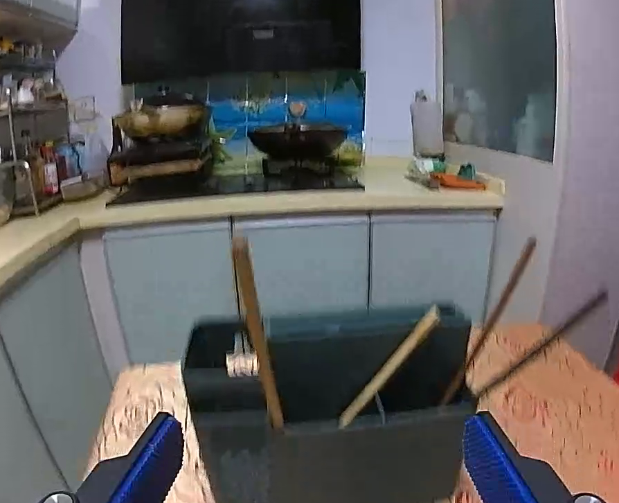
Prompt: I'd like to know the distance between pixel column 305, row 474 and pixel column 494, row 256.
a) 217.8cm b) 107.5cm c) 894.8cm d) 441.5cm
Response: b

Prompt: Taking 300cm as the threshold, is pixel column 136, row 29 beyond it from the camera?
a) No b) Yes
Response: a

Prompt: Of the two, pixel column 305, row 474 and pixel column 216, row 184, which is closest to the camera?
a) pixel column 216, row 184 b) pixel column 305, row 474
Response: b

Prompt: What distance is pixel column 537, row 384 from the camera at?
a) 21.5cm b) 47.2cm
Response: b

Prompt: How far apart, point to point, are pixel column 302, row 173 and pixel column 216, row 184?
a) 28.5cm b) 41.9cm c) 13.1cm d) 19.3cm
Response: a

Prompt: Give me the depth of pixel column 302, row 173.
a) 136.9cm b) 74.5cm
Response: a

